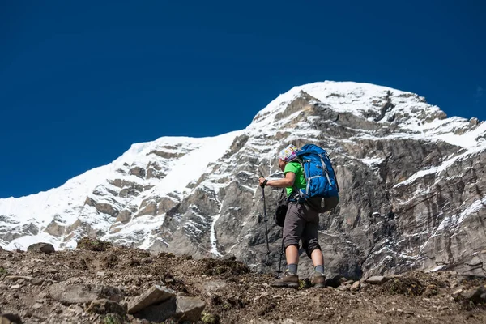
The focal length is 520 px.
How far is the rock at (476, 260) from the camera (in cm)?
1113.3
